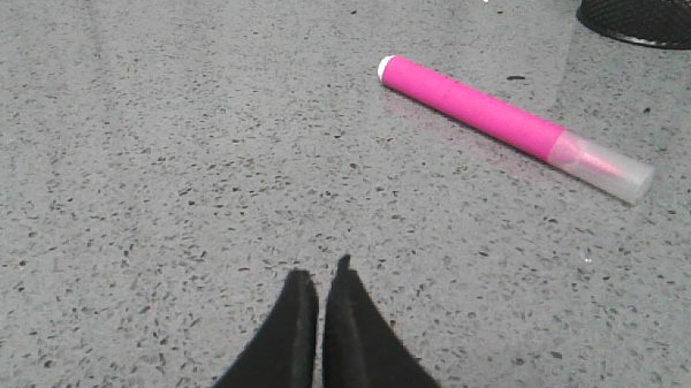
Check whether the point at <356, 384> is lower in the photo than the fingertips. yes
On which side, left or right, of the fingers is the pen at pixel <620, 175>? right
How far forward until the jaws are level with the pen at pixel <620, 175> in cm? 10.3
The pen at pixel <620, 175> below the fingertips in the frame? no
